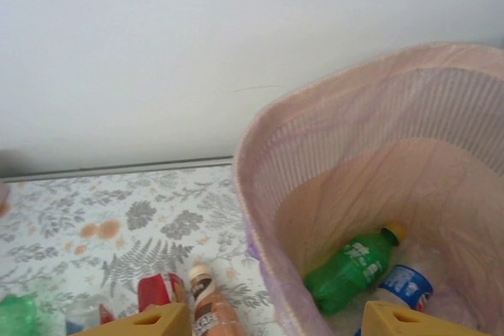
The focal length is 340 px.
Which direction, left or right, would you tug the bin located at (424,138) to get it nearer the middle of the image?
Answer: left
If the image were mistakenly rotated a full 360 degrees, which side of centre would the bin located at (424,138) land on, right or left?
Answer: right
